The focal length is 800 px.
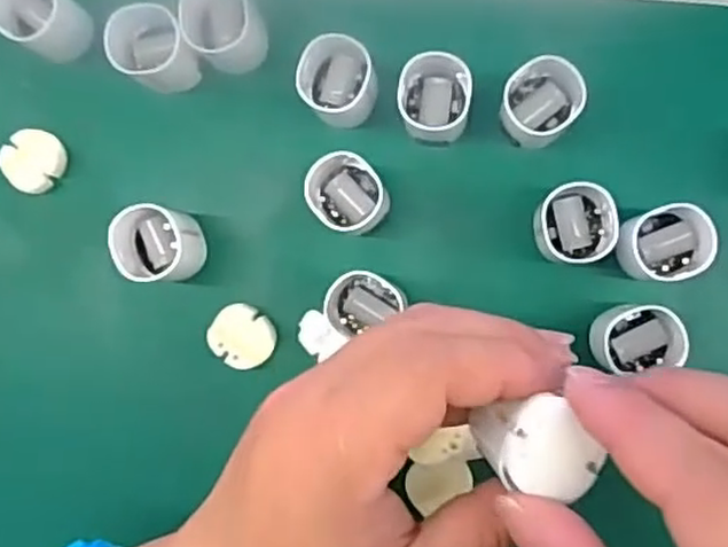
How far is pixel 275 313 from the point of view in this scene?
349 millimetres

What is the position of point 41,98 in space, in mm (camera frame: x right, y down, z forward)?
(-146, -80, 369)

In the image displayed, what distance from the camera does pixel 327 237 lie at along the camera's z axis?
34.7 centimetres

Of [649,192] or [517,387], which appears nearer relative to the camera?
[517,387]

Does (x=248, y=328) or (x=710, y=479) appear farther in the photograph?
(x=248, y=328)

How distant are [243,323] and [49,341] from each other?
0.094m

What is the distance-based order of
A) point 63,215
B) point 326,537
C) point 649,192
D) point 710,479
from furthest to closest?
point 63,215, point 649,192, point 326,537, point 710,479

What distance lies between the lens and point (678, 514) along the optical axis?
0.175m

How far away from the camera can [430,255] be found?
34.6cm

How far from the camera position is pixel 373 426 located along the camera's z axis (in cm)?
20.4

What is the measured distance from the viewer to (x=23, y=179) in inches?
14.01

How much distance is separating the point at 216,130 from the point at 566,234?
15.5 centimetres

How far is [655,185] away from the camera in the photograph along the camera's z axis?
32.8cm

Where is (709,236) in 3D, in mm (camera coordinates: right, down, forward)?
(129, -14, 297)

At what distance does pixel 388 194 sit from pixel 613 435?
17.7 cm

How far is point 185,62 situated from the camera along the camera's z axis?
1.125 ft

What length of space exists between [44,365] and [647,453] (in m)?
0.283

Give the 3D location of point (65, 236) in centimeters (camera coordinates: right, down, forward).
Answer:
(-13.2, -1.6, 36.2)

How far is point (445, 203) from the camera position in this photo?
1.127 ft

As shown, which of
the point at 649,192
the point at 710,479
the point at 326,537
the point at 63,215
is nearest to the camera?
the point at 710,479

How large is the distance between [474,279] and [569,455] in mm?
141

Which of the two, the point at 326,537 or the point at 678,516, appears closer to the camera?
the point at 678,516

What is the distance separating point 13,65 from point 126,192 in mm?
80
